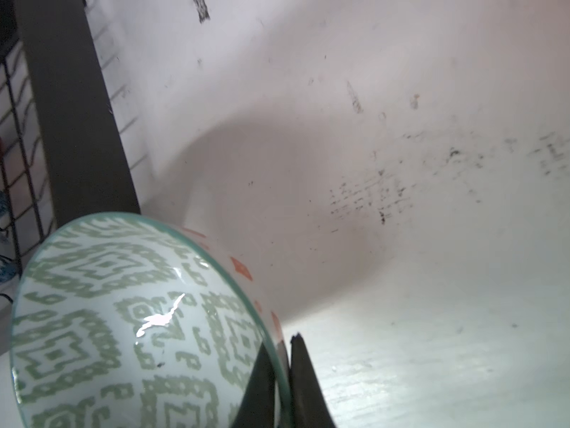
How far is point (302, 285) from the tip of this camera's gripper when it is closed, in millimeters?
60

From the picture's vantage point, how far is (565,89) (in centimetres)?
11.3

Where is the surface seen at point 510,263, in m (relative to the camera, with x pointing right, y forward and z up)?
(0.109, 0.117, -0.022)

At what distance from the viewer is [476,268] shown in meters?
0.122

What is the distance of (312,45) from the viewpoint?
158 millimetres

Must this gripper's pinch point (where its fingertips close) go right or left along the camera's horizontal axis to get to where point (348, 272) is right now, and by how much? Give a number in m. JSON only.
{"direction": "right", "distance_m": 0.040}

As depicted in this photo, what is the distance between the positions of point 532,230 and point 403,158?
66 millimetres

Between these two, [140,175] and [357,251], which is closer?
[357,251]

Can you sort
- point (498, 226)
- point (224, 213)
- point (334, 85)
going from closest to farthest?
point (498, 226)
point (334, 85)
point (224, 213)

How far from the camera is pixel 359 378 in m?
0.139

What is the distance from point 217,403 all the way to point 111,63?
0.284 meters

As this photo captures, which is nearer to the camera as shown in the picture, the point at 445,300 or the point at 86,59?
the point at 445,300

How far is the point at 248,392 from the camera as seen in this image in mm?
67

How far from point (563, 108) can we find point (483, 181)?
0.044m

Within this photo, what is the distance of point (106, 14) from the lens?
236mm

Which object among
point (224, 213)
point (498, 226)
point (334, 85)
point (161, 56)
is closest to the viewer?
point (498, 226)

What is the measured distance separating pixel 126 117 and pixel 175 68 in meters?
0.064

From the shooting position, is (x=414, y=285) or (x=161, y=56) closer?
(x=414, y=285)

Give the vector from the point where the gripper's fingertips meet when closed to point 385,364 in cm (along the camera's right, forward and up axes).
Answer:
(5.7, 4.0, -2.9)

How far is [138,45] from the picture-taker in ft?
0.711

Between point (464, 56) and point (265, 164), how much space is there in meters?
0.124

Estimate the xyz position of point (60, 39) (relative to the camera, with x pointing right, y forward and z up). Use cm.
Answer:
(-16.7, 17.5, 12.2)

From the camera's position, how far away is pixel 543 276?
0.369ft

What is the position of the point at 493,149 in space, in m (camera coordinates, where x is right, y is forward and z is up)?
(0.105, 0.121, 0.030)

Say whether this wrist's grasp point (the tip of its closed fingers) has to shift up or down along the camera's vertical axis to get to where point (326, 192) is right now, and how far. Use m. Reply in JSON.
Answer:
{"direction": "up", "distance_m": 0.062}

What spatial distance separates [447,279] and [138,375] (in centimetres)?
16.7

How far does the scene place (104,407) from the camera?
0.116m
